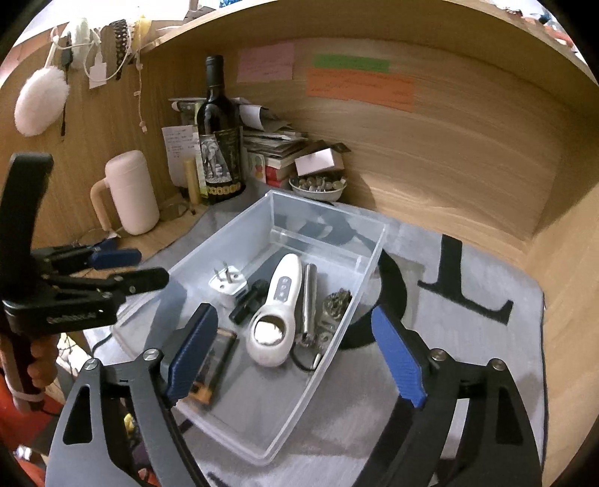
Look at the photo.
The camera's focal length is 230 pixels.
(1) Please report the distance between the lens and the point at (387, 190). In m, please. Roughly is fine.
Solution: About 0.42 meters from the camera.
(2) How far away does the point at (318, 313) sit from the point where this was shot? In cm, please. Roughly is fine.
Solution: Estimated at 24 centimeters.
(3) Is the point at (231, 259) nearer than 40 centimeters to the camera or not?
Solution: Yep
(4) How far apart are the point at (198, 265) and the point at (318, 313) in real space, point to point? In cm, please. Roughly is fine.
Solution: ~14 centimeters
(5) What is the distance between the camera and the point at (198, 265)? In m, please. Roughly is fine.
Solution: Roughly 0.22 meters.
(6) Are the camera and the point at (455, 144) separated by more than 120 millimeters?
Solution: Yep
